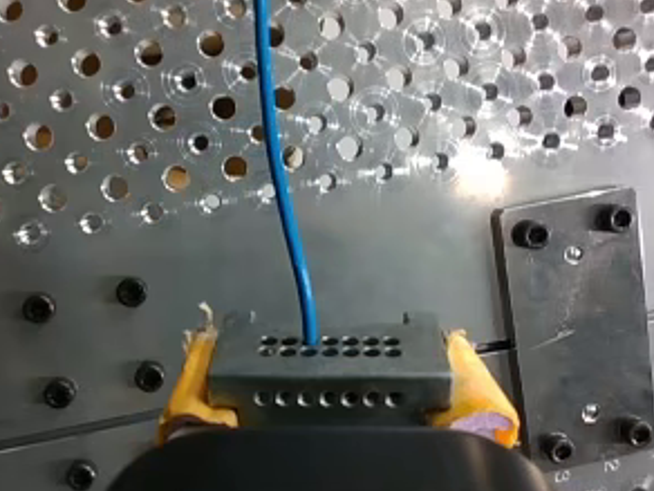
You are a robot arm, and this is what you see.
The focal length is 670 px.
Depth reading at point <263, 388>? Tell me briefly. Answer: 108 mm, roughly.
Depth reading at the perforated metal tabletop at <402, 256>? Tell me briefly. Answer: 239 mm, roughly.
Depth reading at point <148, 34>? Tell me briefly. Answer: 219 mm, roughly.
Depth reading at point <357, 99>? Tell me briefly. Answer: 229 mm, roughly.
